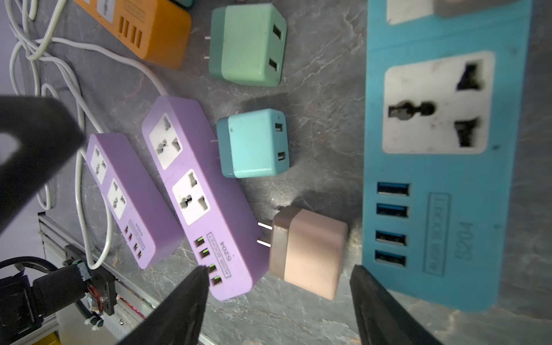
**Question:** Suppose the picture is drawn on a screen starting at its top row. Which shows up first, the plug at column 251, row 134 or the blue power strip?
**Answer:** the blue power strip

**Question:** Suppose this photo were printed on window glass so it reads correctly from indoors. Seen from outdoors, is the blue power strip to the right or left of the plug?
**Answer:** left

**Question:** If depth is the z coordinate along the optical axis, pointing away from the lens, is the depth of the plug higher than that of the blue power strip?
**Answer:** yes

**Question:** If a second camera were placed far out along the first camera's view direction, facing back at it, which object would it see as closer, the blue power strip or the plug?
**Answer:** the plug

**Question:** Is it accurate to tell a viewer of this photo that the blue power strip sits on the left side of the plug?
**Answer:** no

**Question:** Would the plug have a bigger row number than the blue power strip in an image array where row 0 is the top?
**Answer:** yes

